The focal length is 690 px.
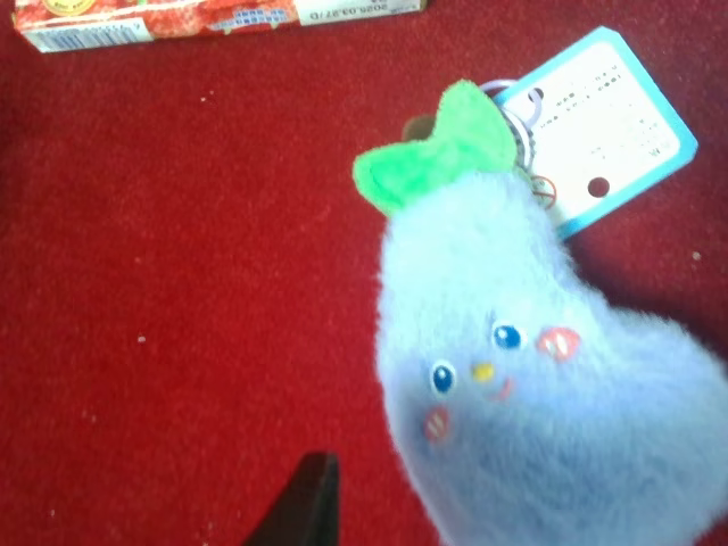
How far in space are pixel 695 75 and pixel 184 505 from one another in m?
0.196

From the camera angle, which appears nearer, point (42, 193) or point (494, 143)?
point (494, 143)

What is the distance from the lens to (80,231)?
0.213 m

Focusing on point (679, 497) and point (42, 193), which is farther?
point (42, 193)

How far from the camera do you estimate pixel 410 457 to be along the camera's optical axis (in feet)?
0.491

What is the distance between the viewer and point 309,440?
0.644 feet

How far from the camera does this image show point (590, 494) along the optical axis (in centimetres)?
13.4

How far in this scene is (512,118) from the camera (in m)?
0.206

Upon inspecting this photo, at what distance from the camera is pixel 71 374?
205 mm

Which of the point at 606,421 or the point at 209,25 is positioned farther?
the point at 209,25

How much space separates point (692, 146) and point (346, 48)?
10.8 centimetres

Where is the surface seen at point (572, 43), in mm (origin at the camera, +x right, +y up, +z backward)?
(63, 72, -215)

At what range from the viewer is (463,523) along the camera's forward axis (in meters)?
0.139

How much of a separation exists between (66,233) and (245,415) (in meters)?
0.079

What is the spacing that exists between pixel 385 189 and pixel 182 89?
0.278 ft

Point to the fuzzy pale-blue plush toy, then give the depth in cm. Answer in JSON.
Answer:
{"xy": [512, 375], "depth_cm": 14.4}

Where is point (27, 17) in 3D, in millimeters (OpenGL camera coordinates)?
(-105, 80, -214)

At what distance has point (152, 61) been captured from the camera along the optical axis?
0.223 metres
